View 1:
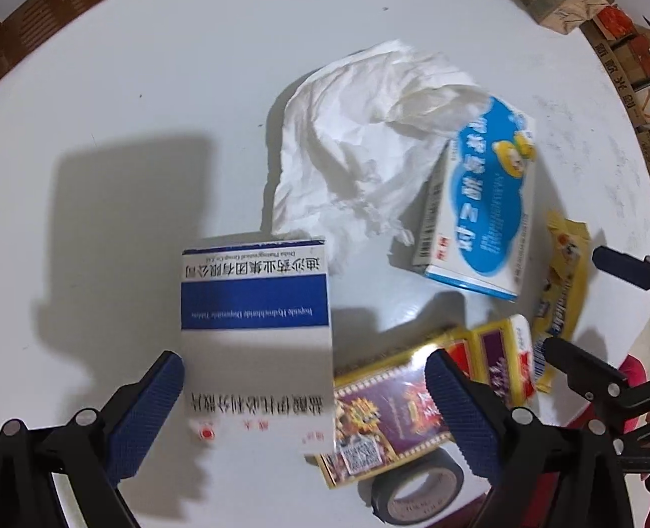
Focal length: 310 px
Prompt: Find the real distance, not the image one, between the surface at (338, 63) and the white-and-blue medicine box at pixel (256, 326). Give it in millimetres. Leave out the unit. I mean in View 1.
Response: 126

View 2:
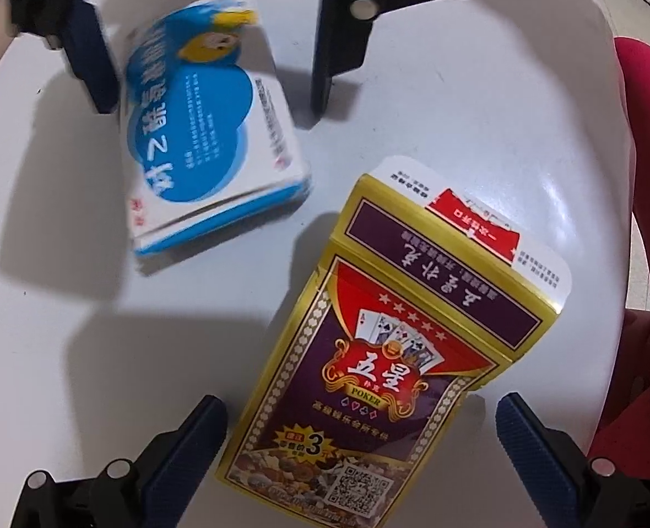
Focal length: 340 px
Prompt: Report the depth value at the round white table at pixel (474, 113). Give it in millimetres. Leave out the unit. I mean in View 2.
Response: 123

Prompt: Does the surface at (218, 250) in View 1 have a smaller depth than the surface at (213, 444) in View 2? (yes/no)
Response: no

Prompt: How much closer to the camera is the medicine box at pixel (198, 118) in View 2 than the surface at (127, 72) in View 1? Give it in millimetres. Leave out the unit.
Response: 28

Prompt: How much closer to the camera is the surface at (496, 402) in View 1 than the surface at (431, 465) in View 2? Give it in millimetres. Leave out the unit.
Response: 35

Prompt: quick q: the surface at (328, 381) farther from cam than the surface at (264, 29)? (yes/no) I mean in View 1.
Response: no

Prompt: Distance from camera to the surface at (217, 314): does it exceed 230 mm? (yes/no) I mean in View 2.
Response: no

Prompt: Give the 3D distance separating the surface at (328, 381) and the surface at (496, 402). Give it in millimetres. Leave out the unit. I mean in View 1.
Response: 60

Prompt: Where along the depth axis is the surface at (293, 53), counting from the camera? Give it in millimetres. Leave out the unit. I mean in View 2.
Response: 126

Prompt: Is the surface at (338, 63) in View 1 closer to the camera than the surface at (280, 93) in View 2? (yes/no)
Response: no

